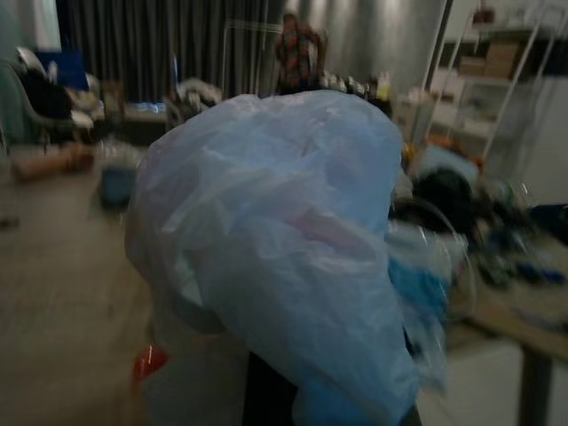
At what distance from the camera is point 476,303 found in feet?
1.454

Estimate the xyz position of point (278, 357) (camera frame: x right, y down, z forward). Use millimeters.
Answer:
(-2, 39, 94)

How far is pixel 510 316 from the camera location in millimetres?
430

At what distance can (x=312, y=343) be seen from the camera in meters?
0.090

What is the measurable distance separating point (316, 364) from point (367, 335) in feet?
0.049

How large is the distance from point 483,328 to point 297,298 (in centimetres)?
38.9

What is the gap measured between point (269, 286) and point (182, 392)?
8.3 cm

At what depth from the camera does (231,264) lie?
0.093 metres

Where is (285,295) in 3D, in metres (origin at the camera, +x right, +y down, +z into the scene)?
(0.000, 0.021, 0.089)

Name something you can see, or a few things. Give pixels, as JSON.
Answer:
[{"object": "white plastic bag", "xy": [274, 240]}]

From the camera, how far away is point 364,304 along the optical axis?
90 millimetres

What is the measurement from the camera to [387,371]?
0.292ft

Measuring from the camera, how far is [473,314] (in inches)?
16.46

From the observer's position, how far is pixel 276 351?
9.4 cm
